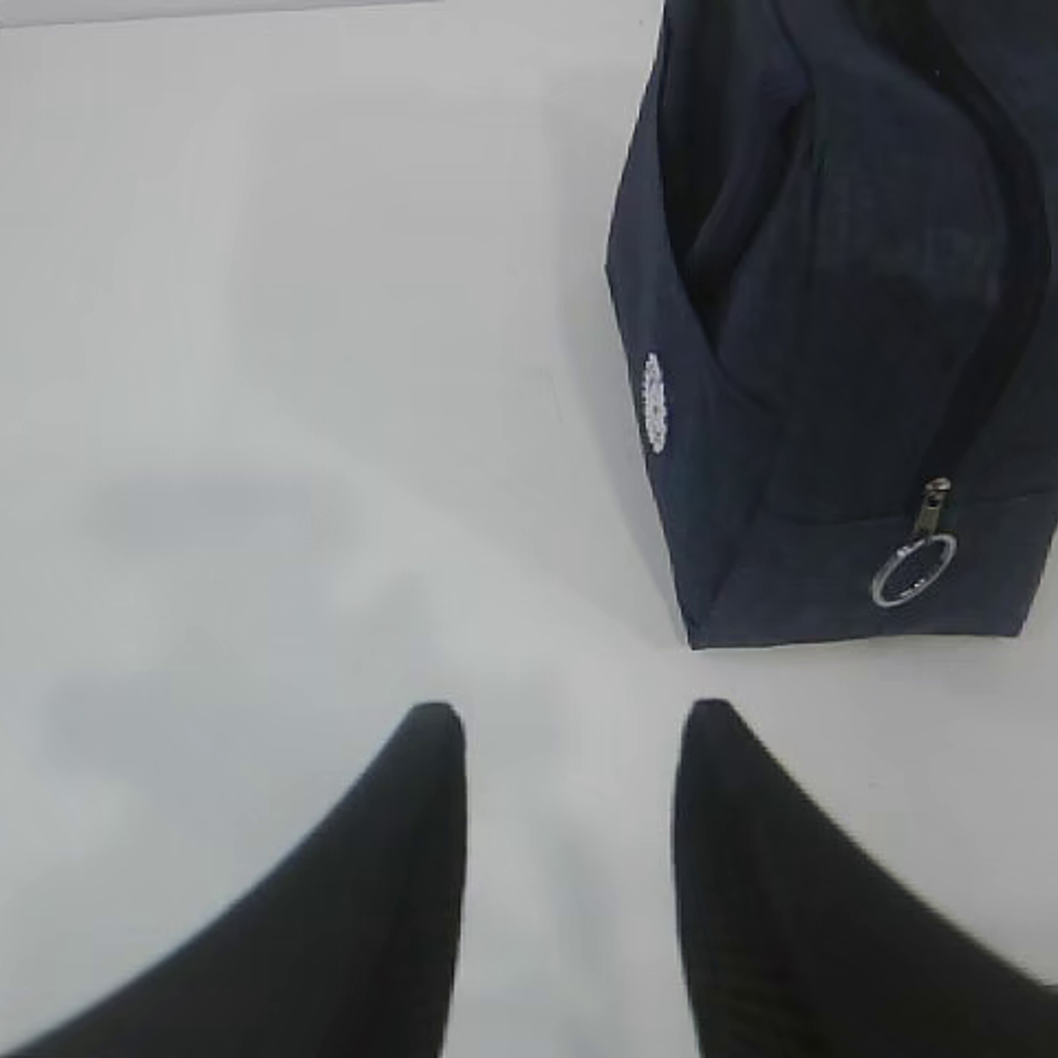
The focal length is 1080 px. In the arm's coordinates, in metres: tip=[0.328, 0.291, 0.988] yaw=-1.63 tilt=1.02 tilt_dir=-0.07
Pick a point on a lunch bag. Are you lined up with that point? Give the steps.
Lunch bag: at (860, 289)
Spot straight below the gripper: below the picture
Gap right in the picture ≈ 0.074 m
Gap up in the picture ≈ 0.155 m
Picture right, in the arm's axes = (cos(yaw), sin(yaw)) = (cos(-1.63), sin(-1.63)) = (-0.059, -0.998)
Picture up, in the arm's axes = (-sin(yaw), cos(yaw)) = (0.998, -0.059)
Move = gap right · picture right + gap up · picture up = 0.074 · (-0.059, -0.998) + 0.155 · (0.998, -0.059) = (0.150, -0.083) m
Target = tip + move = (0.328, 0.291) + (0.150, -0.083) = (0.478, 0.208) m
Distance to move = √(0.150² + (-0.083)²) = 0.171 m
Lined up (within 0.02 m)? 0.171 ≥ 0.02, so no
